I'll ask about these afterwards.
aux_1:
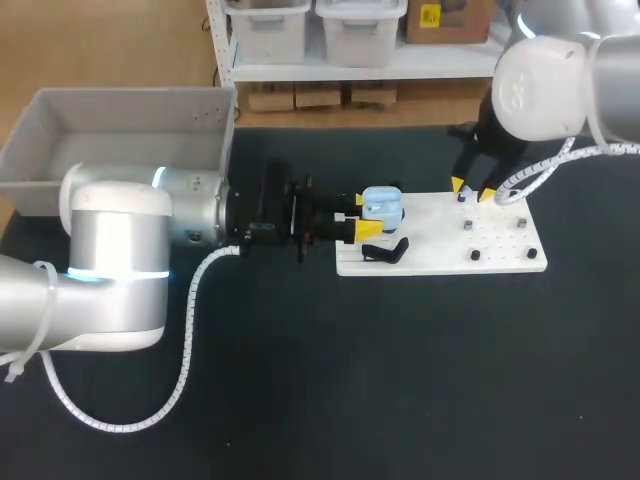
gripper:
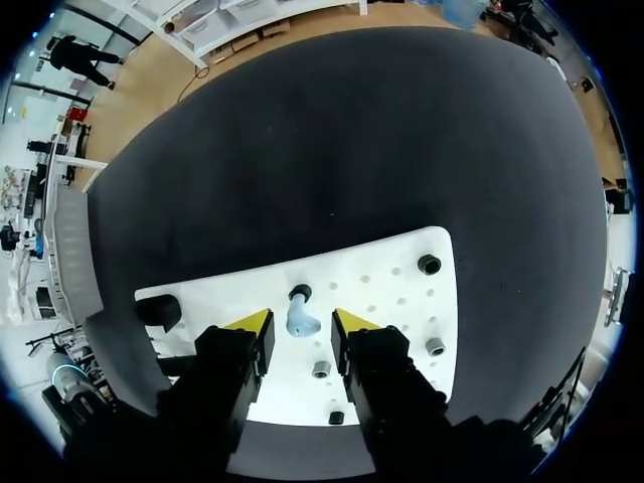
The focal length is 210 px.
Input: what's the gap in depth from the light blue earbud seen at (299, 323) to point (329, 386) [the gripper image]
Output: 3.3 cm
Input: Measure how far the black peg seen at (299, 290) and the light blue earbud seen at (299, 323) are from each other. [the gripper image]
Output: 2.6 cm
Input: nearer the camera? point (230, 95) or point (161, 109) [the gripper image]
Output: Point (230, 95)
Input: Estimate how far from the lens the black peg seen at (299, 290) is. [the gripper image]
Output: 12.1 cm
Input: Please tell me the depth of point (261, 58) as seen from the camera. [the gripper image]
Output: 13.8 cm
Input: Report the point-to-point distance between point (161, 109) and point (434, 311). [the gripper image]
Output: 186.2 cm
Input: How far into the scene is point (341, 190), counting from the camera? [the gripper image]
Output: 12.9 cm
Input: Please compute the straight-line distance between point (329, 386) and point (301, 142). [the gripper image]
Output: 17.9 cm
